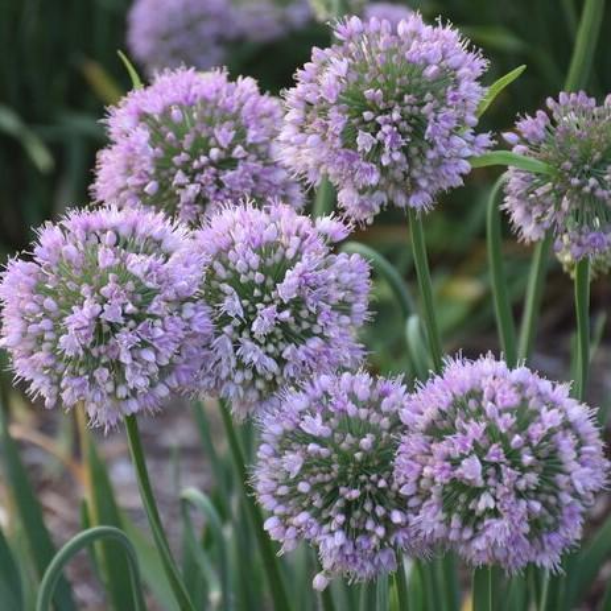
Edge to edge, the tall green stem at (500, 279) spans 4 mm.
The estimate for the length of the spherical flower cluster at (337, 474) is 49 mm.
A straight line from the green leaf at (511, 161) to the tall green stem at (500, 279) would be 86 mm long.
Measured from the camera, the tall green stem at (500, 279) is 563 mm away.
